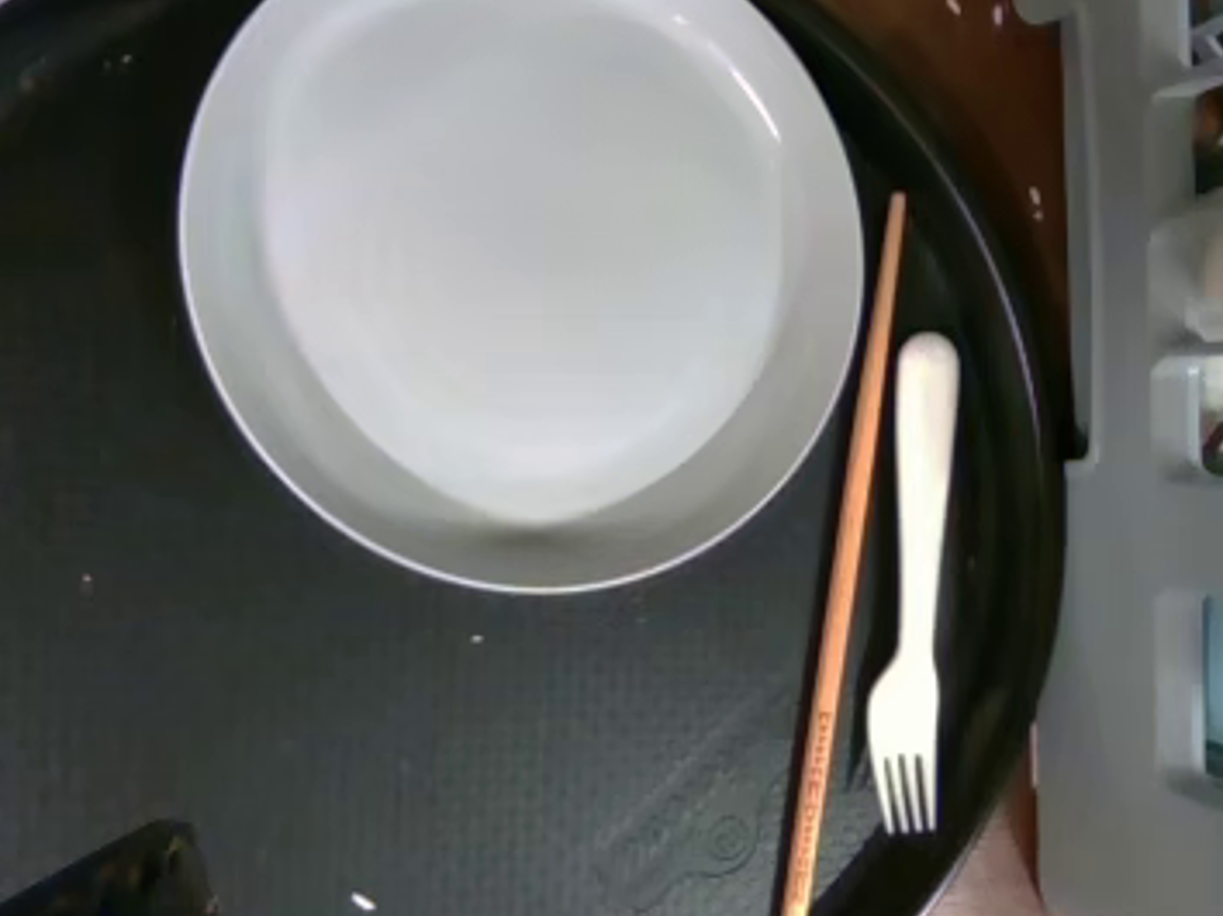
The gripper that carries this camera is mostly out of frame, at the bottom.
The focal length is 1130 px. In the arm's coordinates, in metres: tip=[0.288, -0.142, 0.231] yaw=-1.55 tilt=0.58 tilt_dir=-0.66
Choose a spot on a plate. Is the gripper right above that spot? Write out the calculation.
Plate: pixel (523, 233)
Spot straight below the gripper: (438, 584)
Gap right in the image ≈ 0.023 m
Gap up in the image ≈ 0.101 m
Image right, in the arm's axes = (cos(yaw), sin(yaw)) = (cos(-1.55), sin(-1.55)) = (0.021, -1.000)
Image up, in the arm's axes = (-sin(yaw), cos(yaw)) = (1.000, 0.021)
Move = gap right × image right + gap up × image up = 0.023 × (0.021, -1.000) + 0.101 × (1.000, 0.021) = (0.101, -0.021) m
Target = tip + move = (0.288, -0.142) + (0.101, -0.021) = (0.389, -0.163) m
Length of the move = √(0.101² + (-0.021)²) = 0.103 m
Lined up (within 0.02 m)? 0.103 ≥ 0.02, so no
